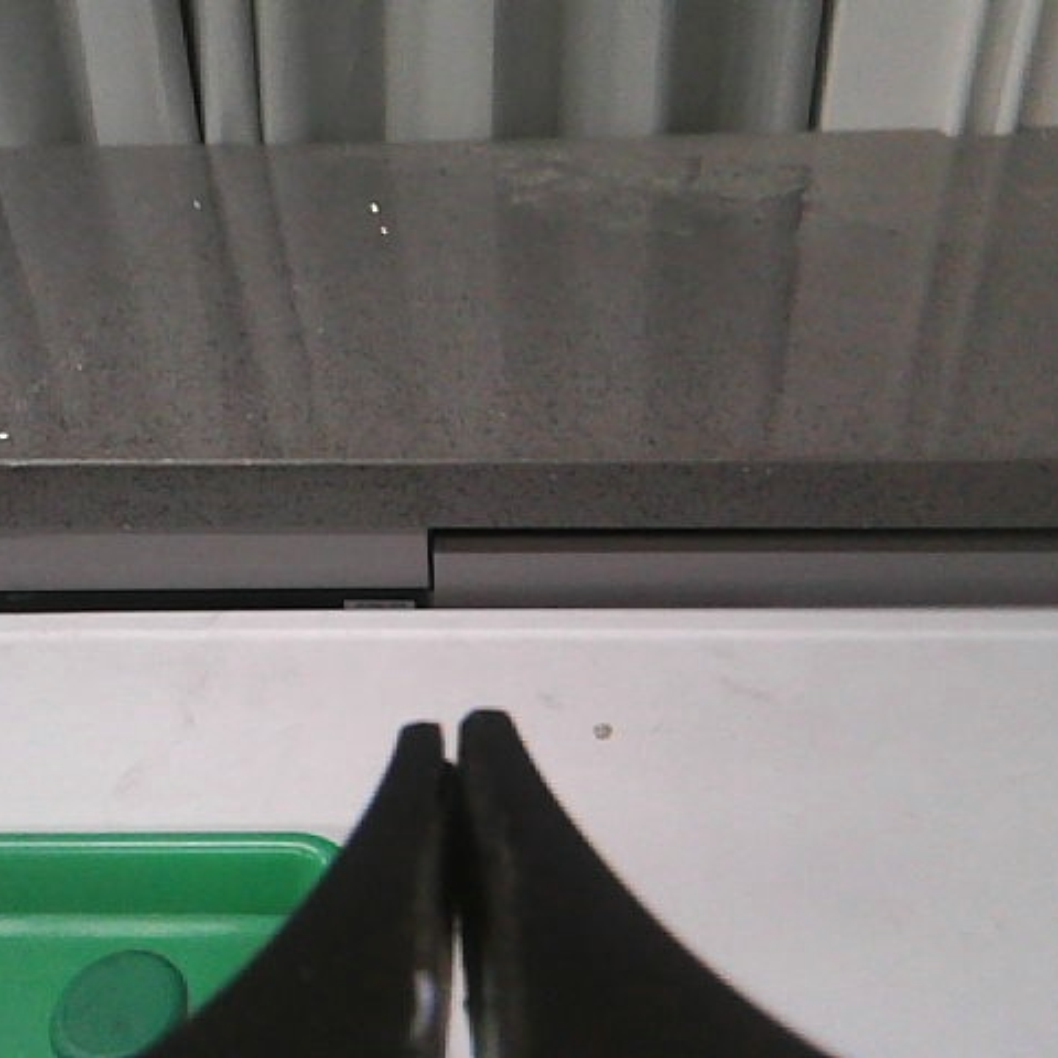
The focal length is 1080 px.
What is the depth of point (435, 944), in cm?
7.5
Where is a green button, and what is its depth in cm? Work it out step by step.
Location: (115, 1008)
Endpoints: (58, 1003), (186, 1003)
Size in the image = 186 − 58 = 128 px
Actual size ≈ 3.7 cm
Distance = focal length × actual size / size in the image = 1080 × 3.7 / 128 = 31.2 cm
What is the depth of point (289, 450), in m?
0.549
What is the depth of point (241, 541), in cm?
58.1
